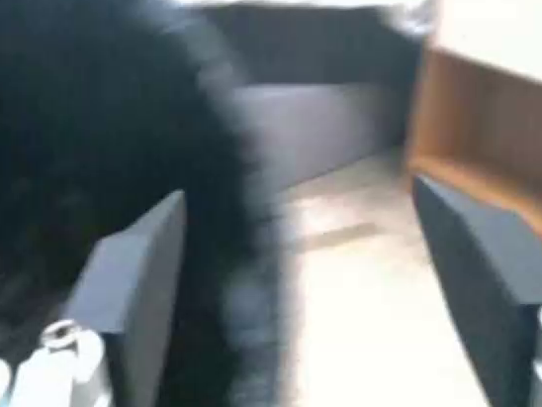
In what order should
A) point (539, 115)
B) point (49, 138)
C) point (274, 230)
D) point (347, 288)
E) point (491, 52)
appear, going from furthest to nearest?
point (539, 115) > point (491, 52) > point (347, 288) > point (49, 138) > point (274, 230)

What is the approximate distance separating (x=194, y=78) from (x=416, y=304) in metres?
0.653

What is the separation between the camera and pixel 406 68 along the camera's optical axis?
4.238ft

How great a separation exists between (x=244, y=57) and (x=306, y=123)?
8.62 inches

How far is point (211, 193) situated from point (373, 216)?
2.751 ft

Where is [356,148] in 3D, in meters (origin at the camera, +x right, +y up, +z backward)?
(0.218, 0.108, -1.241)

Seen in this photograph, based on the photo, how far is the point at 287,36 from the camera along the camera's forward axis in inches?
37.25

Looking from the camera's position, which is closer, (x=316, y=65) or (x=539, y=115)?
(x=316, y=65)

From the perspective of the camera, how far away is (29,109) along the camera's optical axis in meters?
0.272

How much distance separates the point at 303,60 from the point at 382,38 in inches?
11.06

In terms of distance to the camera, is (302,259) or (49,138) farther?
(302,259)

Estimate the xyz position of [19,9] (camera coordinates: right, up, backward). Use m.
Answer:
(-0.131, 0.076, -0.246)

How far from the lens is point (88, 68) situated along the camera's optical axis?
0.845 feet

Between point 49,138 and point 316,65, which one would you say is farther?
point 316,65

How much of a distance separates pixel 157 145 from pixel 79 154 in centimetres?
5.4

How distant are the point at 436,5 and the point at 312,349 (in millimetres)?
689

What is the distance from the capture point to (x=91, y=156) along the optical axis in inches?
10.85

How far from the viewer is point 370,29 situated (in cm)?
112.8

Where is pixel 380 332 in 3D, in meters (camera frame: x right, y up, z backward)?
(0.160, -0.140, -0.726)

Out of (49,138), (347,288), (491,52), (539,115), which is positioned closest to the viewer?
(49,138)

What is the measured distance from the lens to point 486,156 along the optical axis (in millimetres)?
1276

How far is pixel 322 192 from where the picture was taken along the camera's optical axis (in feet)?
3.601

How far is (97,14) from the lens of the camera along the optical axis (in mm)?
242
